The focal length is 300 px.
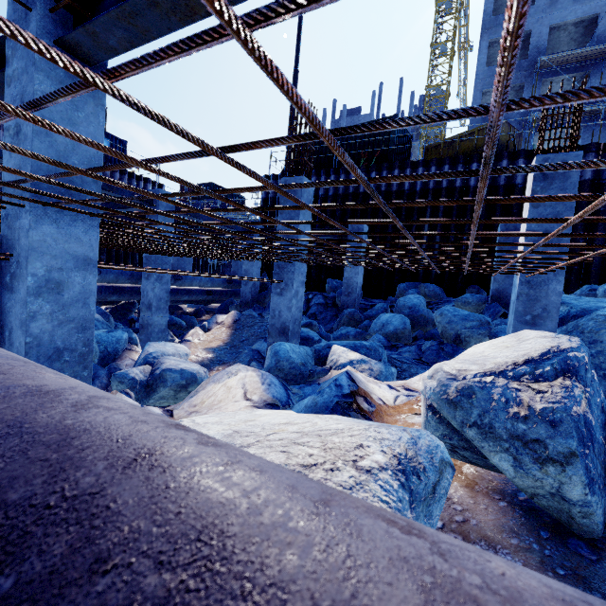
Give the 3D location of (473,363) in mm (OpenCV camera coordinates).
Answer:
(1108, 390, 1964)

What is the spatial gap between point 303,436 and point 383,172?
14489 mm

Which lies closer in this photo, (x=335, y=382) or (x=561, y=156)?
(x=335, y=382)

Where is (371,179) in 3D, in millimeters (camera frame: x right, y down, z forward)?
(318, -573, 1405)

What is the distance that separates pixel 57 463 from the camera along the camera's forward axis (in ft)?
1.63

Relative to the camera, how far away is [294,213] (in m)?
7.19

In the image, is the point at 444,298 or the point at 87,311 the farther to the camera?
the point at 444,298

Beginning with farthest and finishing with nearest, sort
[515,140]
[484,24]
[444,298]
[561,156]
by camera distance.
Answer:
[484,24] > [515,140] > [444,298] > [561,156]

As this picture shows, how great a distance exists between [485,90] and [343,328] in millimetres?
27670

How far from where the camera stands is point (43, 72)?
273cm

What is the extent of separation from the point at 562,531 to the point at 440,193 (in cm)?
1318

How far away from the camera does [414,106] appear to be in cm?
5403

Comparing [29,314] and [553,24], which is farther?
[553,24]

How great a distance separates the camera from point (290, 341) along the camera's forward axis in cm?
740

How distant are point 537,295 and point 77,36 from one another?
22.2 ft

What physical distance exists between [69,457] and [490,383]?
1.84 metres

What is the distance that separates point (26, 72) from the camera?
275 centimetres

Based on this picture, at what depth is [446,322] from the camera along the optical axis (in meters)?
7.54

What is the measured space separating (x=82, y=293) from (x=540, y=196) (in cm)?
392

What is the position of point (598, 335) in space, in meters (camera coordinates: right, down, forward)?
(4.73, 0.52, 4.85)

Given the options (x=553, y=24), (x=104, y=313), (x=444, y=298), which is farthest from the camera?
(x=553, y=24)

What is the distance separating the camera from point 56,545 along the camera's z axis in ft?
1.24

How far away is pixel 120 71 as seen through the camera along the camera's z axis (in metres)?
0.78
